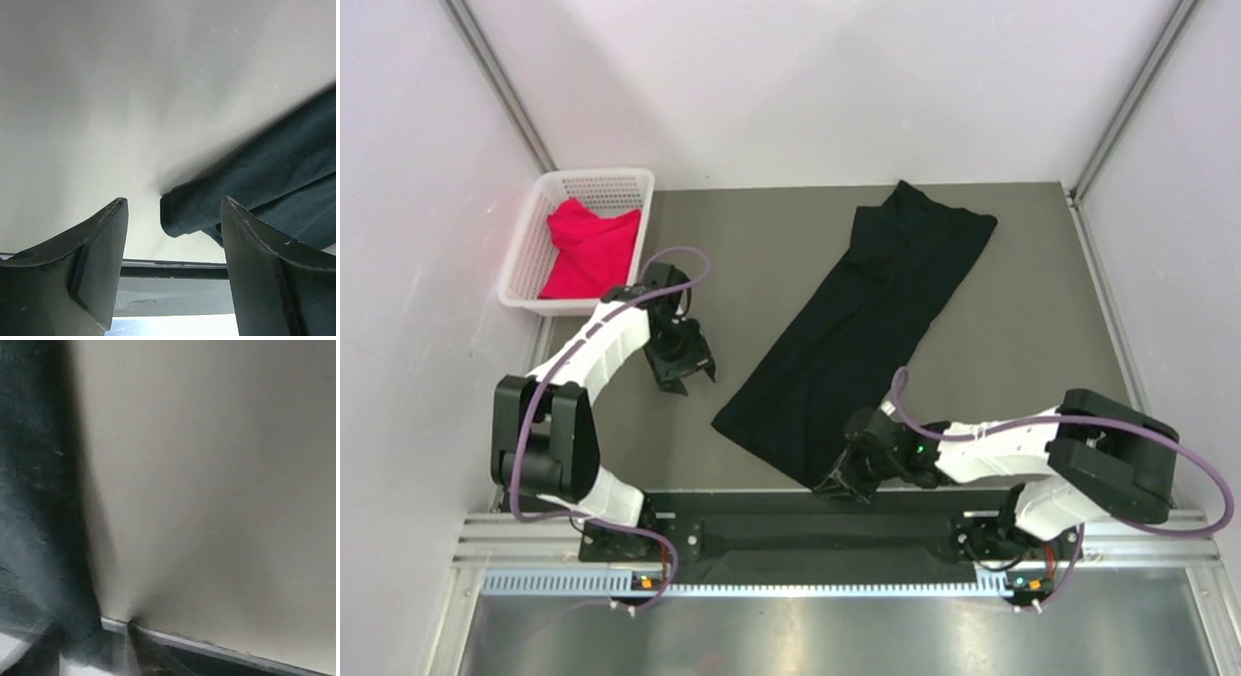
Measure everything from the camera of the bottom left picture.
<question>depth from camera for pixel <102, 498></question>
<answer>About 0.093 meters from the camera.</answer>
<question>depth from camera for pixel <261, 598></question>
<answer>About 0.095 meters from the camera.</answer>
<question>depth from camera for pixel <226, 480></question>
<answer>About 0.074 meters from the camera.</answer>
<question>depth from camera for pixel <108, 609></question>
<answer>About 0.136 meters from the camera.</answer>
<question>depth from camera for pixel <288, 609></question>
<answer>About 0.093 meters from the camera.</answer>
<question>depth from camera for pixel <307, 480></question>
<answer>About 0.067 meters from the camera.</answer>
